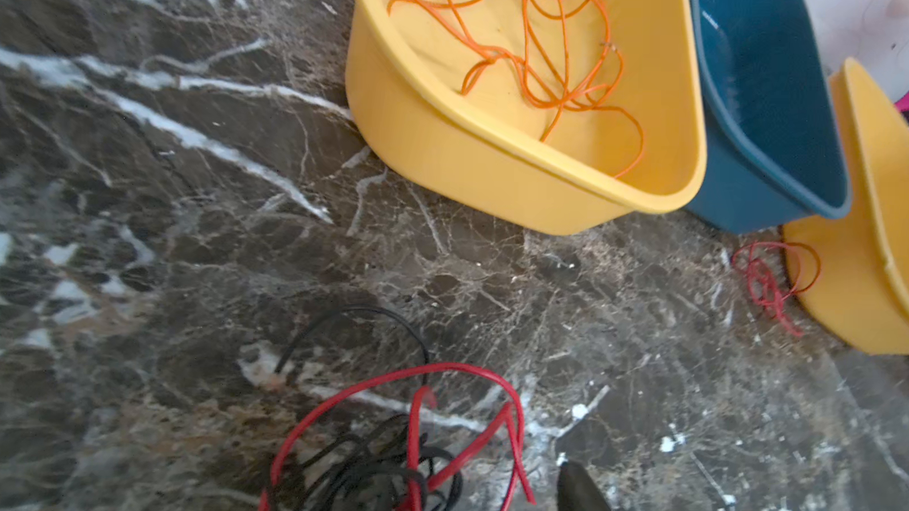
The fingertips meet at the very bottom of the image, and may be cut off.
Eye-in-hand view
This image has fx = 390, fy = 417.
In the eye-in-hand camera, the up/down gap between the gripper's aim and the glossy yellow tray located at (464, 153) is 61 mm up.
The forward distance from the fingertips along the approach axis to the glossy yellow tray located at (464, 153) is 78 mm.
The horizontal offset in the image from the tool tip to the glossy yellow tray located at (464, 153) is 1 mm to the left.
